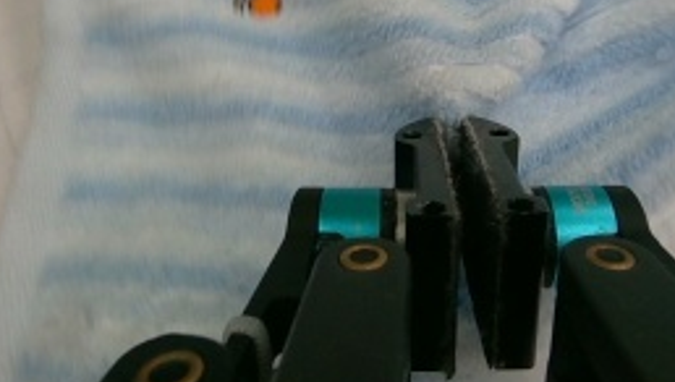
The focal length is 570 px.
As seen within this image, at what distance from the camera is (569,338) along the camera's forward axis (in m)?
0.069

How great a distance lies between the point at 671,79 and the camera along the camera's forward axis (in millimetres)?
126

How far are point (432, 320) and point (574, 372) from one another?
2.0cm

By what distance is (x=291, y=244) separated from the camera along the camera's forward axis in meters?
0.080

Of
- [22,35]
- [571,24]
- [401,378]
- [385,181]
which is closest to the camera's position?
[401,378]

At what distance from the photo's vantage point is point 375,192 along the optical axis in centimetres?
8.6

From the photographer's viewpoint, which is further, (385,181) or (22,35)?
(22,35)

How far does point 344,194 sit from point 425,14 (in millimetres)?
74

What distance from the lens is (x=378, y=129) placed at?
12.3 centimetres

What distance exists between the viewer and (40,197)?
14.1cm

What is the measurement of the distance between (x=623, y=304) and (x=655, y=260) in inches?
0.41

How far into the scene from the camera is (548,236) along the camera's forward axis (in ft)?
0.255

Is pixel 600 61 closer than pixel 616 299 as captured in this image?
No

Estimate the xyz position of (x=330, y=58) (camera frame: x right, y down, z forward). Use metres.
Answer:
(-0.001, -0.034, 0.144)

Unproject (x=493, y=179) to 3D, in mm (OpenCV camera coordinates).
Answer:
(23, -2, 83)

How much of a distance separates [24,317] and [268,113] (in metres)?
0.067

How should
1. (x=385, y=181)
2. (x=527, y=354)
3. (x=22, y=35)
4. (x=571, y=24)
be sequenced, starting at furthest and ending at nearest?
(x=22, y=35)
(x=571, y=24)
(x=385, y=181)
(x=527, y=354)

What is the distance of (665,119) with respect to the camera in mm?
123

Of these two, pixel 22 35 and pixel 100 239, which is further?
pixel 22 35

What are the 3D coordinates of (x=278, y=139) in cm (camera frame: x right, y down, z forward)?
(-1.3, -1.2, 12.9)

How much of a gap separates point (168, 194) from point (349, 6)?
65 millimetres

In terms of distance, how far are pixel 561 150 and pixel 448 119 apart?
0.094ft

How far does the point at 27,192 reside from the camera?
0.142 meters
